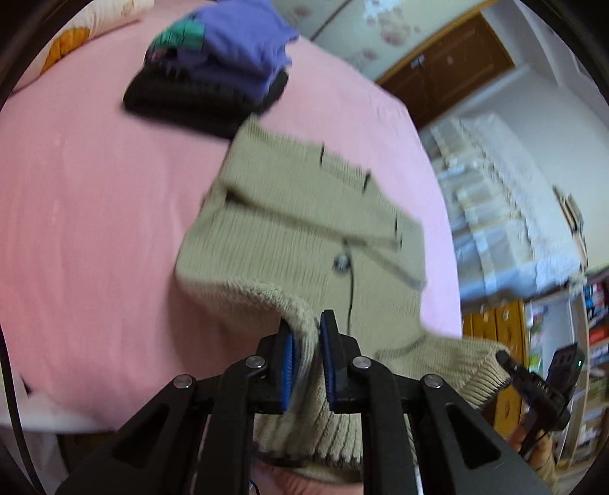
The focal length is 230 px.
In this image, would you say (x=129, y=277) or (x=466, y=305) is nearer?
(x=129, y=277)

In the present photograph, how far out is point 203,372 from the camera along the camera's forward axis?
24.1 cm

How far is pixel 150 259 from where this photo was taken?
0.824 feet

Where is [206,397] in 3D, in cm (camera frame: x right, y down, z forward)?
(-3.3, 4.7, 6.4)

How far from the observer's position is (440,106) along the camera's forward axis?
83.49 inches

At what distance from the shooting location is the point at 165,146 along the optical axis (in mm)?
307

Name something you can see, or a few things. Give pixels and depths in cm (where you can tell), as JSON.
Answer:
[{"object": "beige knit cardigan", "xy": [289, 236], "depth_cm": 37.3}, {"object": "pink bed", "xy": [95, 229]}]

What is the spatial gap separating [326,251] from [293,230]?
69 millimetres

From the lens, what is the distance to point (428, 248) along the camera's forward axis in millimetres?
646

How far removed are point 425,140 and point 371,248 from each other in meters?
1.813

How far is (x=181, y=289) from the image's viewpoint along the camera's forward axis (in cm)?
25.2

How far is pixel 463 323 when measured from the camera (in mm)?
1107

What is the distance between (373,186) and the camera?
563mm

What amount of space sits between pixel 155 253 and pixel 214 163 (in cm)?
18.5

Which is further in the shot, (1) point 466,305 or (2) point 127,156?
(1) point 466,305

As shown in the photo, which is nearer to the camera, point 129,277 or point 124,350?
point 124,350

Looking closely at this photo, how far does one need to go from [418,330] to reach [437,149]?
1.697 metres

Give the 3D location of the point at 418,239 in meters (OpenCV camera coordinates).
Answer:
(0.315, -0.054, 0.589)
